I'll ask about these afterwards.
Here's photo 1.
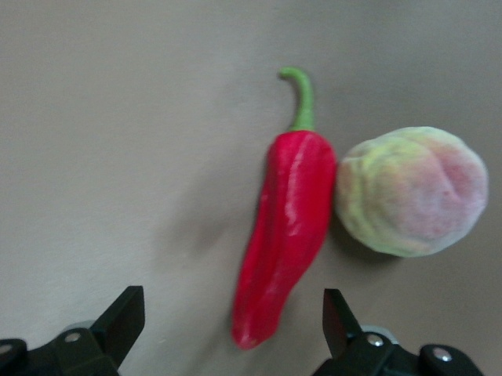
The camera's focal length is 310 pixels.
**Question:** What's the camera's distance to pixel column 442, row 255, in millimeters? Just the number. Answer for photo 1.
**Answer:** 213

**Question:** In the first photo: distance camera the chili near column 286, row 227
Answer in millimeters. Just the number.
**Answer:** 162

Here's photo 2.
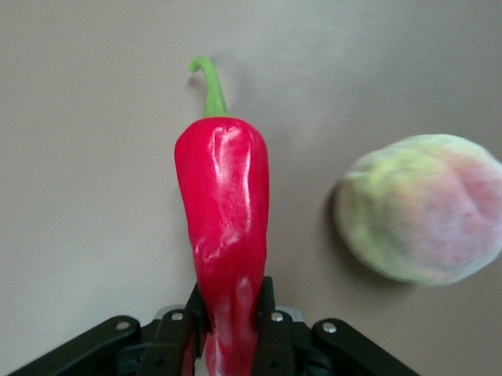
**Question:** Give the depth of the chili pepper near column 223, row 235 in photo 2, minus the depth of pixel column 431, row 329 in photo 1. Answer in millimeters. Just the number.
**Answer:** -83

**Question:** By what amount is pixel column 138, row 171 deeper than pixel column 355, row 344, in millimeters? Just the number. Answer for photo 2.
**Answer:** 81

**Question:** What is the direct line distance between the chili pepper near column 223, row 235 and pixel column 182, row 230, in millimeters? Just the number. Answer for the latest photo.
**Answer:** 62

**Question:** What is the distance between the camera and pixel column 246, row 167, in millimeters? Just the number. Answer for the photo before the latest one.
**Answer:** 199

